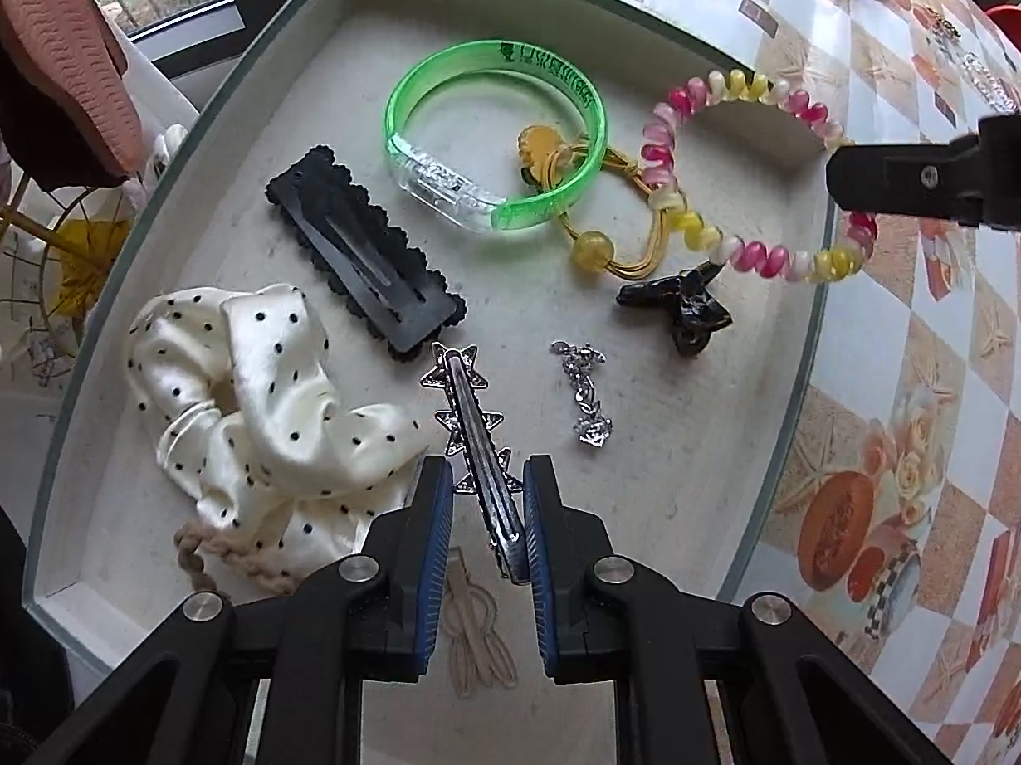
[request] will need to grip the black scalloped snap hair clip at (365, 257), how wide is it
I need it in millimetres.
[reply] The black scalloped snap hair clip at (365, 257): about 28 mm.
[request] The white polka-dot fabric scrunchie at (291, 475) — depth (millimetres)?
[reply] Somewhere near 110 mm.
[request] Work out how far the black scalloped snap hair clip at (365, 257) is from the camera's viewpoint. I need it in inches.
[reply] Close to 6.3 in.
